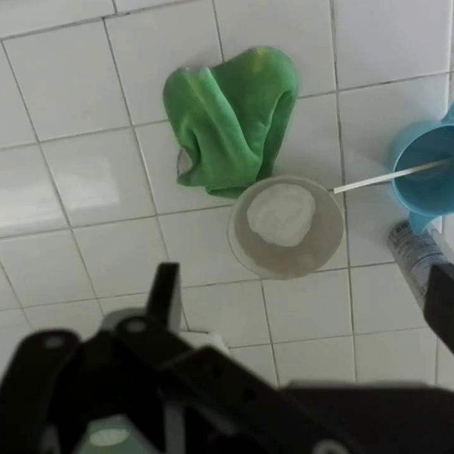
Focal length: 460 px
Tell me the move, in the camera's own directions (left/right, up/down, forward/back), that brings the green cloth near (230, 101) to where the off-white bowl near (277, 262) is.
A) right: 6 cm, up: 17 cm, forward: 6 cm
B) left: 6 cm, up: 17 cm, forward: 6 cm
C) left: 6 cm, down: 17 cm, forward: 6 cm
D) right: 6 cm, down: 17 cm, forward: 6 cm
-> D
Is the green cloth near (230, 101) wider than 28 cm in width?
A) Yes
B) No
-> B
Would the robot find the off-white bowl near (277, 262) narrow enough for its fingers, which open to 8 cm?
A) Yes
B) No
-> B
